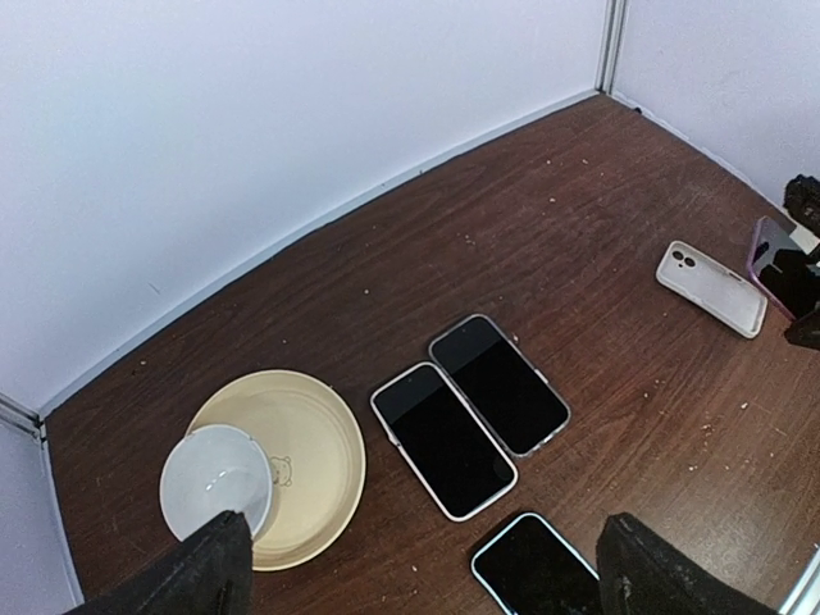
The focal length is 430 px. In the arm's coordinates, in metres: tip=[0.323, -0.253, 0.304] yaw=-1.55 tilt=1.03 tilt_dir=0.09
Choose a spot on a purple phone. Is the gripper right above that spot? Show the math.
Purple phone: pixel (782, 269)
Spot straight below the gripper: (459, 571)
Error right in the image: about 0.284 m
Error up in the image: about 0.181 m
Image right, in the arm's axes = (cos(yaw), sin(yaw)) = (cos(-1.55), sin(-1.55)) = (0.021, -1.000)
Image up, in the arm's axes = (-sin(yaw), cos(yaw)) = (1.000, 0.021)
Move = error right * image right + error up * image up = 0.284 * (0.021, -1.000) + 0.181 * (1.000, 0.021) = (0.187, -0.280) m
New position = tip + move = (0.323, -0.253) + (0.187, -0.280) = (0.510, -0.533) m
Length of the move = sqrt(0.187^2 + (-0.280)^2) = 0.337 m
Lined up (within 0.02 m)? 0.337 >= 0.02, so no
